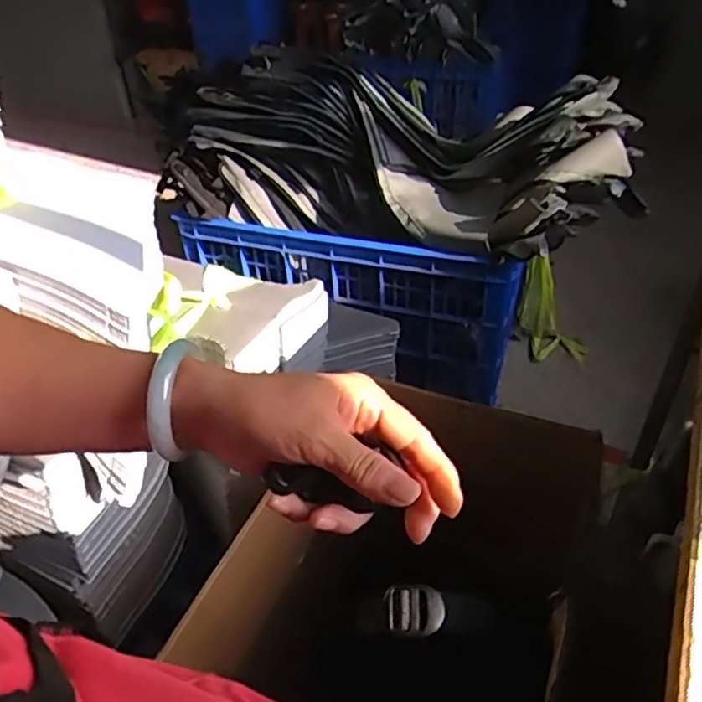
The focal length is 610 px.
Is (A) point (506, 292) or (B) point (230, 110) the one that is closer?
(A) point (506, 292)

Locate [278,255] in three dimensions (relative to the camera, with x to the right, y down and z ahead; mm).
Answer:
(-169, -223, 1428)

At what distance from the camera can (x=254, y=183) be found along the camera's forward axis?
1.419m

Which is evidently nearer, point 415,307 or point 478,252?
point 478,252

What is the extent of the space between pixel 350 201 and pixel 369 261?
0.184 meters

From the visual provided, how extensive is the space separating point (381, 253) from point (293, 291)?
0.413 m

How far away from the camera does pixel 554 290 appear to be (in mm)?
1567

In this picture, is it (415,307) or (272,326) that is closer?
(272,326)

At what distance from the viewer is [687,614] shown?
0.325 m

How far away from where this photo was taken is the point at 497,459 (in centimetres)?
88.2

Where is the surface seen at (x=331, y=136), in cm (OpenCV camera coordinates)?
(-4.6, -50.0, 143.3)

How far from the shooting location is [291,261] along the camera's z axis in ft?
4.695

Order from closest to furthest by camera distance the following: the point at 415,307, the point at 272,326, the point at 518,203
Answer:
the point at 272,326 < the point at 518,203 < the point at 415,307

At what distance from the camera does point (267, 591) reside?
80.7 centimetres

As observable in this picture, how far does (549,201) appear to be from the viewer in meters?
1.128

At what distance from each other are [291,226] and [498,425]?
0.794m

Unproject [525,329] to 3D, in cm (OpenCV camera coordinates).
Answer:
(47.5, -5.8, 166.7)

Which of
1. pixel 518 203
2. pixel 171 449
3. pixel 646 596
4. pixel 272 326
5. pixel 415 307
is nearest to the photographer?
pixel 171 449

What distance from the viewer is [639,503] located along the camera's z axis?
106.2 centimetres

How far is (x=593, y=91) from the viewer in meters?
1.256

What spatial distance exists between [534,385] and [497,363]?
15.59 inches

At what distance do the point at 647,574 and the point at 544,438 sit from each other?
1.412ft

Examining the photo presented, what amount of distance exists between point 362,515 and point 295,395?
0.072 meters
